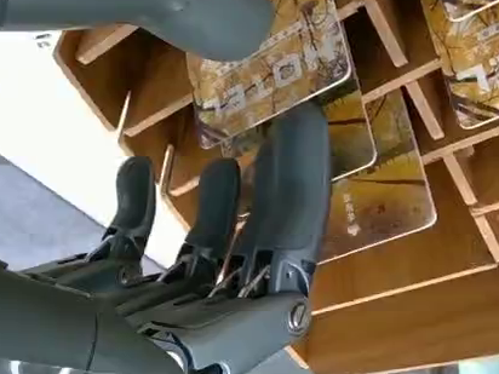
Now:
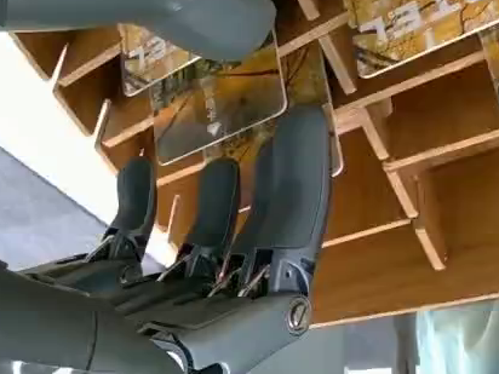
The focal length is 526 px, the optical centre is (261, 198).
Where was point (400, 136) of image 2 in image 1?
[490, 181]
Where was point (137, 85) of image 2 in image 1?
[214, 138]
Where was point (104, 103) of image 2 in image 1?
[167, 150]
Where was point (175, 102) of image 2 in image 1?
[249, 151]
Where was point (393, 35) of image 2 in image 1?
[496, 84]
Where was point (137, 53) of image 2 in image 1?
[212, 105]
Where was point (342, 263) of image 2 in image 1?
[414, 304]
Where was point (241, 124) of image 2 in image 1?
hidden
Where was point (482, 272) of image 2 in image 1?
out of view
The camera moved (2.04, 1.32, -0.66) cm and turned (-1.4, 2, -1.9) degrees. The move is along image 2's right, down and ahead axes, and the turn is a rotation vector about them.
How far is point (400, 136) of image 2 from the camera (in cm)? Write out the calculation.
Same point in image 1: (490, 181)
Lens distortion: small
Without the rotation = (490, 181) rotated by (1.4, -2, 1.9) degrees = (469, 176)
Disparity in x = 469 − 400 = 69 px
Pixels from centre = 469 − 261 = 208 px
Depth = (focal length × move right − pixels from centre × move ahead) ÷ disparity = (526 × 2.04 − 208 × (-0.66)) ÷ 69 = (1073.04 − (-137.28)) ÷ 69 = 1210.32 ÷ 69 = 17.5 cm
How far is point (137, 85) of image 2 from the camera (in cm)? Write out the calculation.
Same point in image 1: (214, 138)
Lens distortion: small
Without the rotation = (214, 138) rotated by (1.4, -2, 1.9) degrees = (197, 123)
Disparity in x = 197 − 137 = 60 px
Pixels from centre = 197 − 261 = -64 px
Depth = (focal length × move right − pixels from centre × move ahead) ÷ disparity = (526 × 2.04 − (-64) × (-0.66)) ÷ 60 = (1073.04 − 42.24) ÷ 60 = 1030.8 ÷ 60 = 17.2 cm
